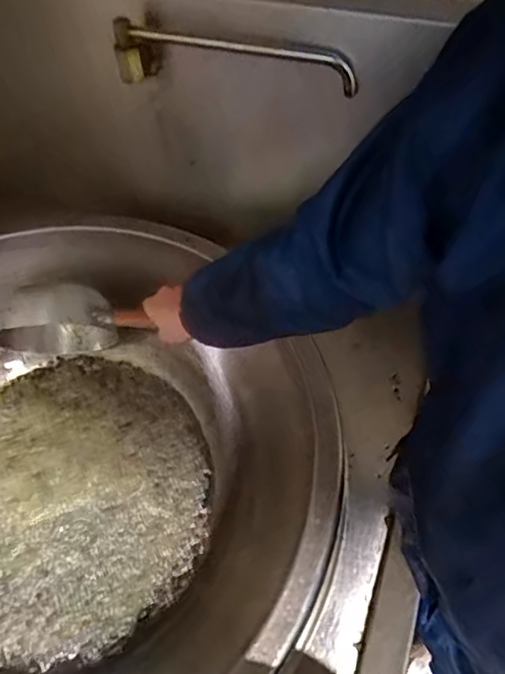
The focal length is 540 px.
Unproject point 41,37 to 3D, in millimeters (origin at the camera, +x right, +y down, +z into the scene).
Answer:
(-379, -538, 969)

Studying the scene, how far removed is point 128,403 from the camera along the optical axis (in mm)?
908

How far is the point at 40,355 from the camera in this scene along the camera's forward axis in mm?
964

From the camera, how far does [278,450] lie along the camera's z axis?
28.31 inches

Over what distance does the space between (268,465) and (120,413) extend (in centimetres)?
30.3

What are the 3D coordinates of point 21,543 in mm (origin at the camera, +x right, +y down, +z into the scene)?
(-331, 295, 773)

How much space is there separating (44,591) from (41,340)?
38.5cm

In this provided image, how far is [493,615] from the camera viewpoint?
0.273 m

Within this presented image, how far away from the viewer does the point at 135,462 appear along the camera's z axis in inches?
32.98

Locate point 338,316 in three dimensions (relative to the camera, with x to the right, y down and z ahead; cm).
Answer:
(8.7, -2.1, 54.7)

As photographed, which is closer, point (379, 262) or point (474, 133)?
point (474, 133)

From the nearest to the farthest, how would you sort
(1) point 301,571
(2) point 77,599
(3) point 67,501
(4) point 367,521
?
1. (1) point 301,571
2. (4) point 367,521
3. (2) point 77,599
4. (3) point 67,501

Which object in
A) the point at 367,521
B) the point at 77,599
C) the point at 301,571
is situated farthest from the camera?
the point at 77,599

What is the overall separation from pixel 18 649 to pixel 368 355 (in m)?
0.602

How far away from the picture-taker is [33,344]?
2.944 feet

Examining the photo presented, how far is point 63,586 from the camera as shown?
0.732 meters

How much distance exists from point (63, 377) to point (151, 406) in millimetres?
176

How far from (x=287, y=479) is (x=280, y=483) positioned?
0.012 meters

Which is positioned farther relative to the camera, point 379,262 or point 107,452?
point 107,452

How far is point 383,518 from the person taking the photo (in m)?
0.628

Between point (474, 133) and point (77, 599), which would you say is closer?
point (474, 133)

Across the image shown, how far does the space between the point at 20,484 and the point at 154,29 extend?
2.184ft

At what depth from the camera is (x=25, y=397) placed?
3.063ft
